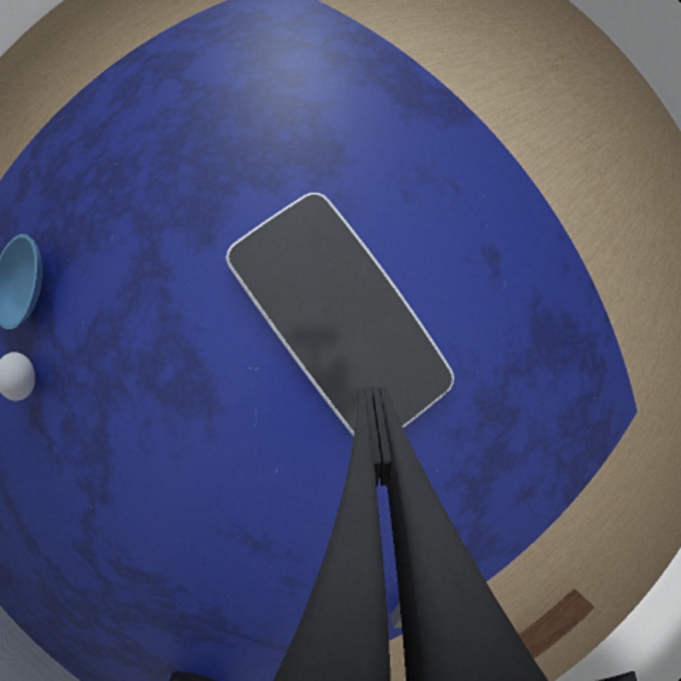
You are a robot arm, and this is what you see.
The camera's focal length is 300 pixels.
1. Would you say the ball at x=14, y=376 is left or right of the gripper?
left
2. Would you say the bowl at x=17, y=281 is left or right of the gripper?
left
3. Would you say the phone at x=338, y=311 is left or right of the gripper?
left
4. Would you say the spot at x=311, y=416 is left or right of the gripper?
left
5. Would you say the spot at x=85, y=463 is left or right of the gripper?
left
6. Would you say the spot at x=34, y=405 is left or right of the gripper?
left
